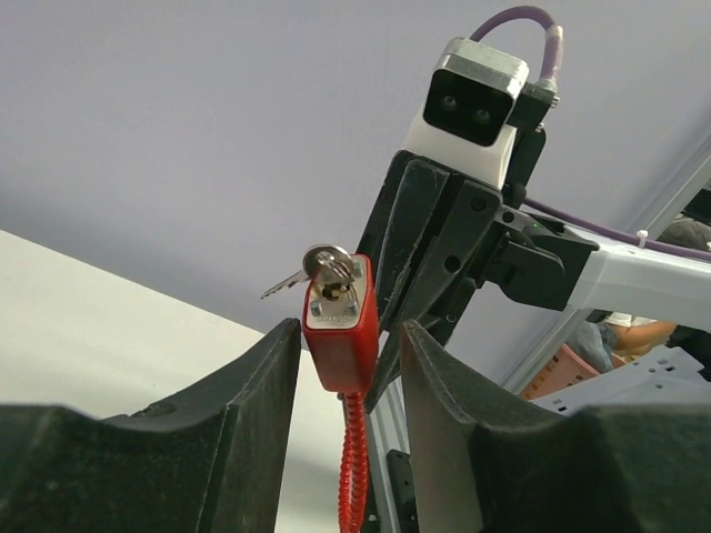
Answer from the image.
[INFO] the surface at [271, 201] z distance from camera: 61.6 cm
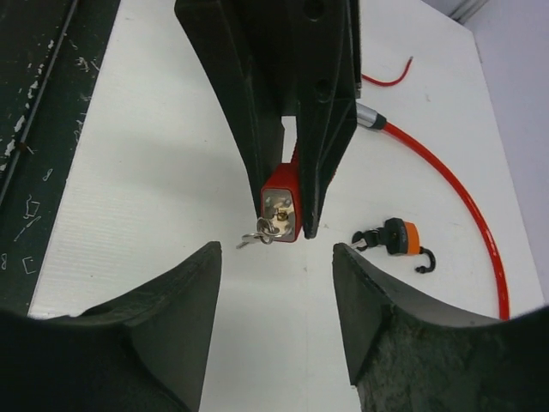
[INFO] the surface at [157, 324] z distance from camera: 7.1 cm
